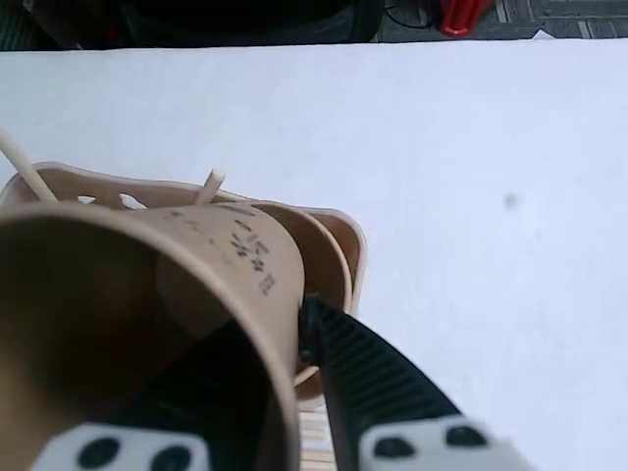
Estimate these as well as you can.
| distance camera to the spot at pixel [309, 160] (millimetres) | 361 |
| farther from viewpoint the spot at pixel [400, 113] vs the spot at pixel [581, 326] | spot at pixel [400, 113] |
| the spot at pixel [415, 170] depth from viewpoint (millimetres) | 358 |
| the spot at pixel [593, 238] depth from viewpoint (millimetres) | 338 |
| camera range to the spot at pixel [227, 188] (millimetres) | 353 |
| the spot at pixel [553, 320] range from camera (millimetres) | 319 |
